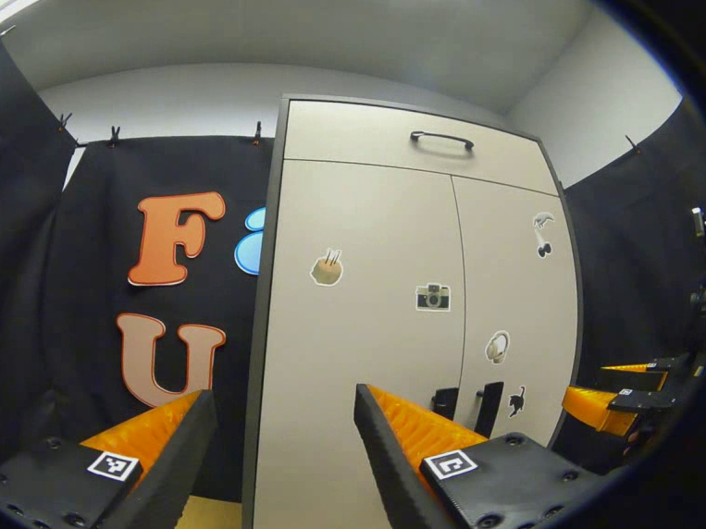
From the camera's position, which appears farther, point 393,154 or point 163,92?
point 163,92

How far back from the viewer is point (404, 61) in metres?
1.726

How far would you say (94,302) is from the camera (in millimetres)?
587

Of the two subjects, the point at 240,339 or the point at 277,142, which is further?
the point at 240,339

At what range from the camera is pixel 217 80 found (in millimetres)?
1401

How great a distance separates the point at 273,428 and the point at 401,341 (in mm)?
195

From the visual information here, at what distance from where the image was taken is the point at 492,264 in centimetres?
40.4

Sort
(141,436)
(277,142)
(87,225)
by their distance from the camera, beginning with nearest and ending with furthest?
(141,436), (277,142), (87,225)

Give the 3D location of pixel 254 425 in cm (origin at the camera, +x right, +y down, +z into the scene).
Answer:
(-10.3, 22.1, 29.0)

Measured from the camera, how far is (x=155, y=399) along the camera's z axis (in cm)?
59.4

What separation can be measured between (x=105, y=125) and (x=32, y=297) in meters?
1.343

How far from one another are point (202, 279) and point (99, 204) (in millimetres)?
458

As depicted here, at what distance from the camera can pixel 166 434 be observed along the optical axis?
0.082 metres

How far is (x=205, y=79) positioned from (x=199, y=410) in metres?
2.085

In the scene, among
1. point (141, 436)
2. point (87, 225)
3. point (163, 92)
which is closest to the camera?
point (141, 436)

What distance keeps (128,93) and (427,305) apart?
7.020 ft

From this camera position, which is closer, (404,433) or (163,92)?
(404,433)

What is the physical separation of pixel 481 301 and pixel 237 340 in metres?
0.584

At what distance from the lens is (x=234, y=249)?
75.3 centimetres

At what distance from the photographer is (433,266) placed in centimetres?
38.6

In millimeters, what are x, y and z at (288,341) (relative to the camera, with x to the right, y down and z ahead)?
(-72, 103, 327)

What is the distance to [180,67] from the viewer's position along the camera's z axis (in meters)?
1.351

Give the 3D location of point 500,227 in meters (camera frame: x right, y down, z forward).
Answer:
(0.238, -0.063, 0.427)
